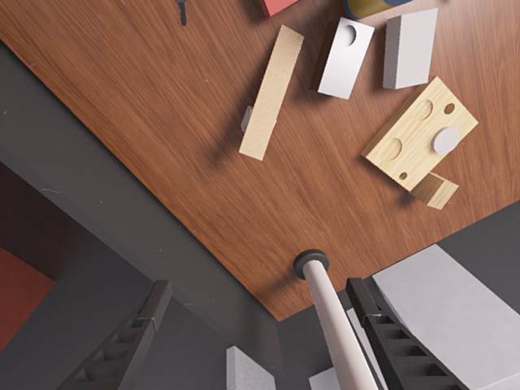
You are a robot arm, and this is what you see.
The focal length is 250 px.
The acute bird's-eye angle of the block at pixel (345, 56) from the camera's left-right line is 77 degrees.
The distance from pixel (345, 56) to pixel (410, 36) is 11.0 cm.
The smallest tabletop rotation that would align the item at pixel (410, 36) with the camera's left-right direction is 80 degrees.
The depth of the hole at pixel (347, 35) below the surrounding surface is 1.0 cm.
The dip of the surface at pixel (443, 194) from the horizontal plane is 0 degrees.
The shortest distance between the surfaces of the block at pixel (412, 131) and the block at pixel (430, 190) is 0.7 cm.
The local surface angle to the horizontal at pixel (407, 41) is 0 degrees.
